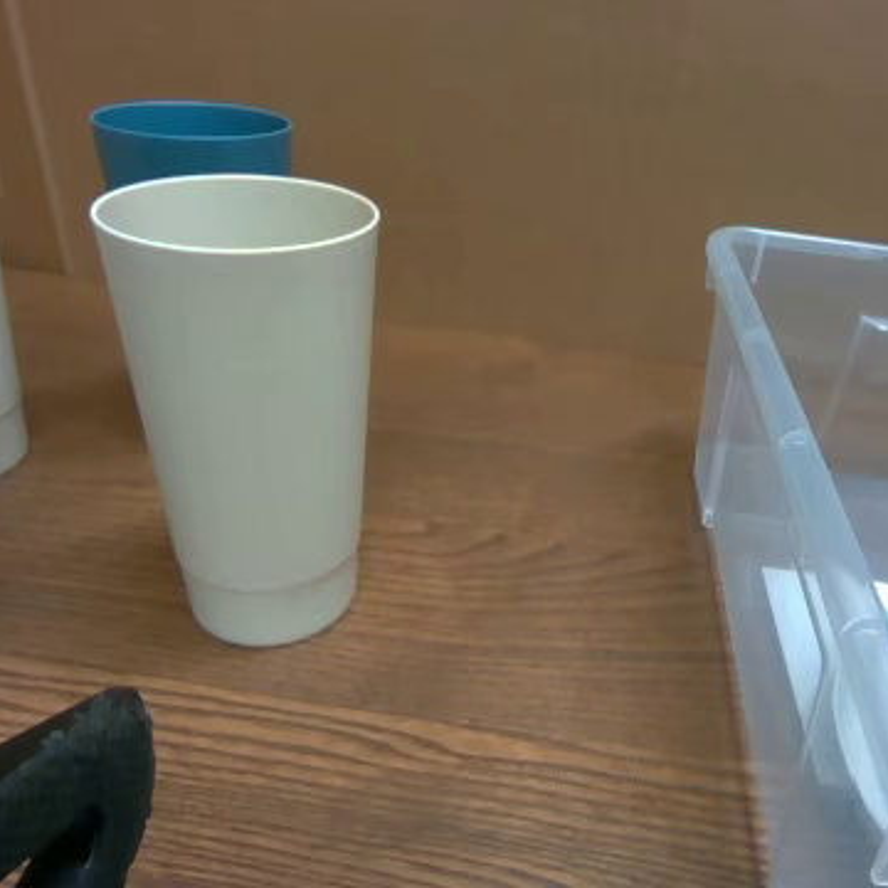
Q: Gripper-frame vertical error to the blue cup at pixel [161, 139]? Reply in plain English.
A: In the tool frame, the vertical correction needed to align with the blue cup at pixel [161, 139] is 4.0 cm up.
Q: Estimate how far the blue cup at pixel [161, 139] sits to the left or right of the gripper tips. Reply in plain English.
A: The horizontal offset in the image from the tool tip to the blue cup at pixel [161, 139] is 16.8 cm left.
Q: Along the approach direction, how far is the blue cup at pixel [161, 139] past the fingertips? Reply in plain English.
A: Projected onto the approach axis, the distance from the fingertips to the blue cup at pixel [161, 139] comes to 29.5 cm.
